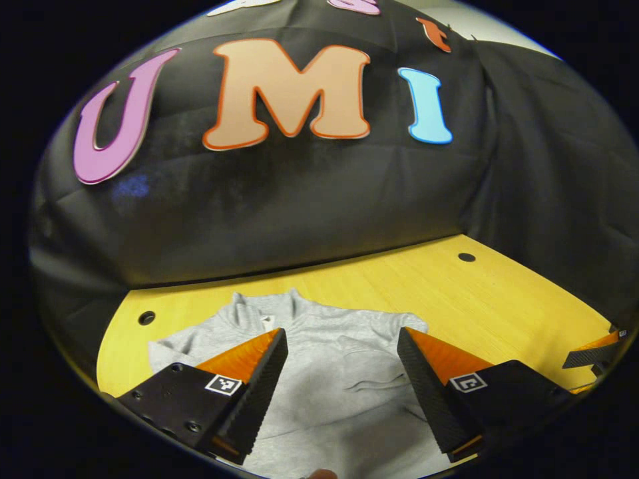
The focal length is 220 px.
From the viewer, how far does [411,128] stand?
41.0cm

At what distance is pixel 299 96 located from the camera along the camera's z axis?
12.59 inches

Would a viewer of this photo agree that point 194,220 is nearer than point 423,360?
No

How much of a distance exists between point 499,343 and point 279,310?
398 mm

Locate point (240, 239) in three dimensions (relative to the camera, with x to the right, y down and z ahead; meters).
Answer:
(-0.165, 0.000, 0.424)

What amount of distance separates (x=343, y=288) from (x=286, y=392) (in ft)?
0.90

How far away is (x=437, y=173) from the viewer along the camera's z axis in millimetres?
488

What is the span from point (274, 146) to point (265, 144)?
0.02 m

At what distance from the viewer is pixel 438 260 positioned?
0.50m

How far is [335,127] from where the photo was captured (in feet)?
1.23

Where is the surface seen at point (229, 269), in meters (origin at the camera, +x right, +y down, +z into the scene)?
(-0.205, 0.076, 0.446)

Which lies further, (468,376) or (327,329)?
(327,329)

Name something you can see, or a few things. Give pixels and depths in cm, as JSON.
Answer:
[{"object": "yellow wooden table", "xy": [502, 306], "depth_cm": 29.6}, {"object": "light grey zip-neck sweatshirt", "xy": [329, 359], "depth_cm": 24.5}]

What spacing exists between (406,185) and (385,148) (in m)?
0.12

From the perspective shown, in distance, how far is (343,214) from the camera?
0.47m

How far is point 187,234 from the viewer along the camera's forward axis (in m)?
0.38

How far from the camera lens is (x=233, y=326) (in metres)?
0.32

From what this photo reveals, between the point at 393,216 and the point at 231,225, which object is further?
the point at 393,216
